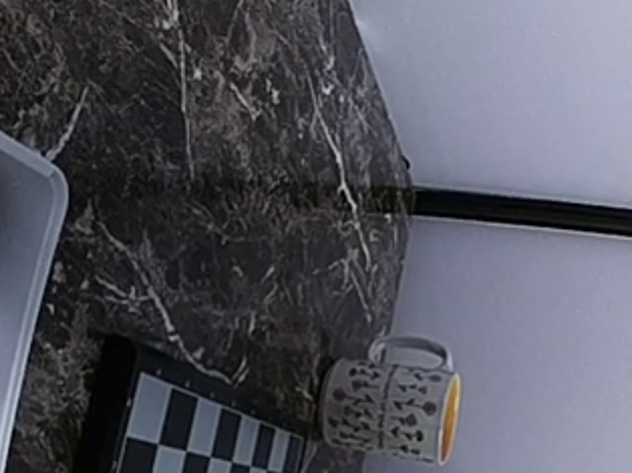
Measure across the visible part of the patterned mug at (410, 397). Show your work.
Physical size ~ 12.2 cm
Opposite edges: (327, 383), (458, 405)
Size in pixels = sqrt((458 - 327)**2 + (405 - 383)**2) = 133 px
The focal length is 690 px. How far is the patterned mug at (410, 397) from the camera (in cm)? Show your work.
Depth = focal length * physical size / size in pixels = 690 * 12.2 / 133 = 63.3 cm
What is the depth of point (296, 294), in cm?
55.9
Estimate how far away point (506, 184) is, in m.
0.91
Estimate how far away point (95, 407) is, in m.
0.32
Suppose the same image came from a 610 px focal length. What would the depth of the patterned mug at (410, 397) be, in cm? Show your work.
Depth = focal length * physical size / size in pixels = 610 * 12.2 / 133 = 56.0 cm
